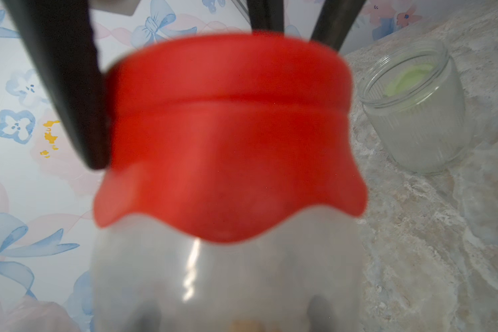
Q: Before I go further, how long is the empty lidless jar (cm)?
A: 13.5 centimetres
